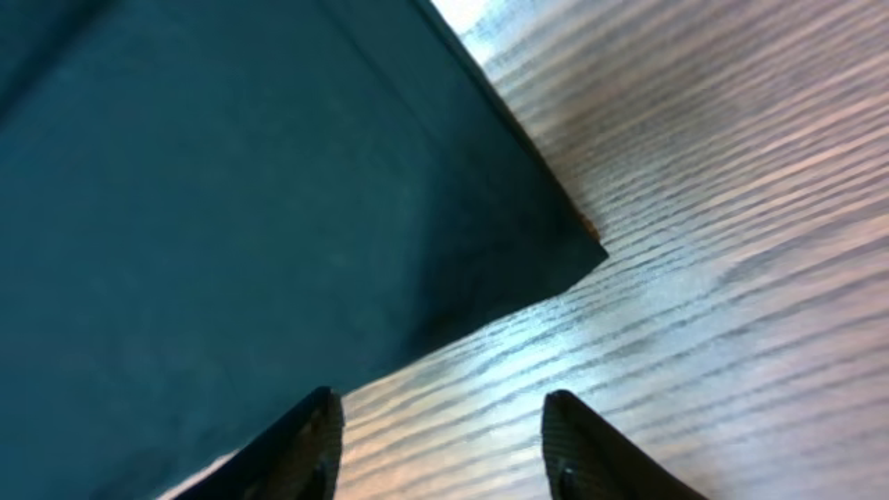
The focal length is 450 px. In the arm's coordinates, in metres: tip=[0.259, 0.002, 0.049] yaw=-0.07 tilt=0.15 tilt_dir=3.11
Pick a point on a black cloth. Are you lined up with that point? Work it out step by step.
Black cloth: pixel (285, 207)
Going straight down, the gripper lands at: (466, 285)
Gap right in the picture: about -0.059 m
Gap up in the picture: about 0.023 m
Picture right, in the arm's axes = (cos(yaw), sin(yaw)) = (cos(-0.07), sin(-0.07)) = (0.998, -0.070)
Picture up, in the arm's axes = (-sin(yaw), cos(yaw)) = (0.070, 0.998)
Move = gap right * picture right + gap up * picture up = -0.059 * (0.998, -0.070) + 0.023 * (0.070, 0.998) = (-0.057, 0.027) m
New position = tip + move = (0.259, 0.002) + (-0.057, 0.027) = (0.202, 0.029) m
Distance to move = sqrt((-0.057)^2 + 0.027^2) = 0.063 m
Lined up (within 0.02 m)? 0.063 >= 0.02, so no
